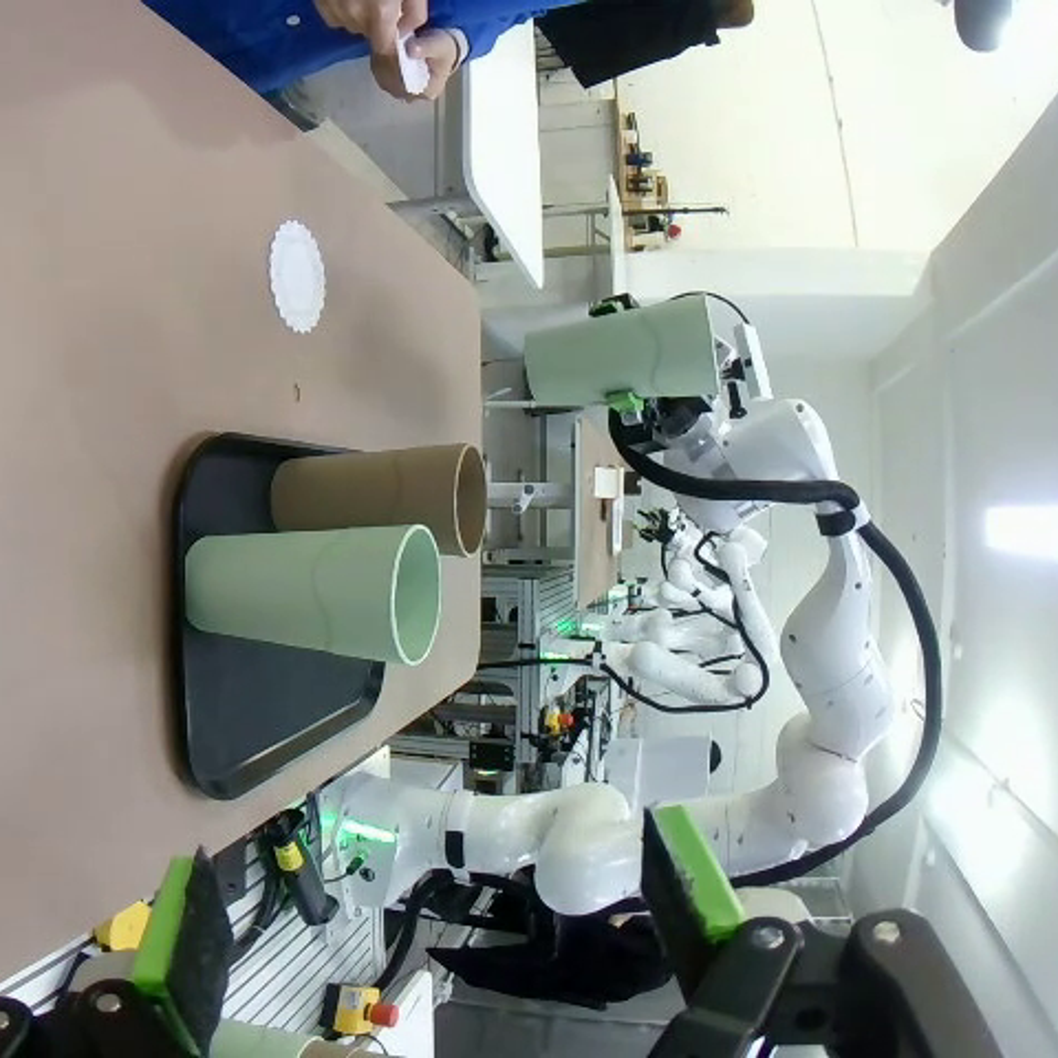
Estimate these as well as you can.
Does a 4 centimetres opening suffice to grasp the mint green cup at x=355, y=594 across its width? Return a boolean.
False
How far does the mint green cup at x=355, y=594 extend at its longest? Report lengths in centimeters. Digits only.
16.2
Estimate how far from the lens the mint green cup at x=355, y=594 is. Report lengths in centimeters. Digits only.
43.5
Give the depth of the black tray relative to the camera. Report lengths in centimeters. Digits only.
60.6
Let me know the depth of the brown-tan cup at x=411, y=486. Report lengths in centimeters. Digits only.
55.9
